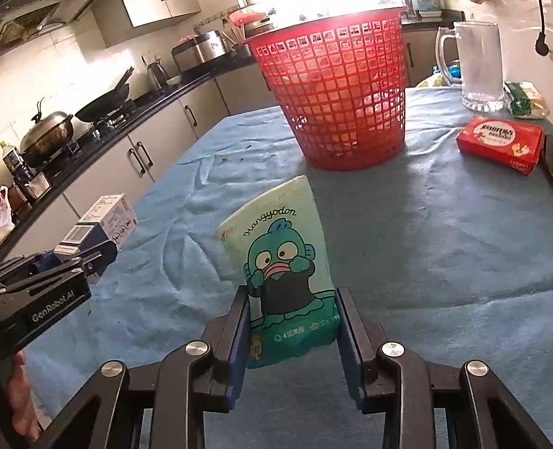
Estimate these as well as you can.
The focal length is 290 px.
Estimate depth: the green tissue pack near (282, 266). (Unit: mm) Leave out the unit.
109
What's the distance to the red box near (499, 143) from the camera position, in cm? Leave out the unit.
24.6
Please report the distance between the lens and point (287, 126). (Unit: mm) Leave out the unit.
513
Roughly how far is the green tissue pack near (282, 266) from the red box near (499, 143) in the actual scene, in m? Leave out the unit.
0.308
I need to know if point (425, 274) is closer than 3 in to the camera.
No.
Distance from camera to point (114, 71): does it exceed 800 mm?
Yes.
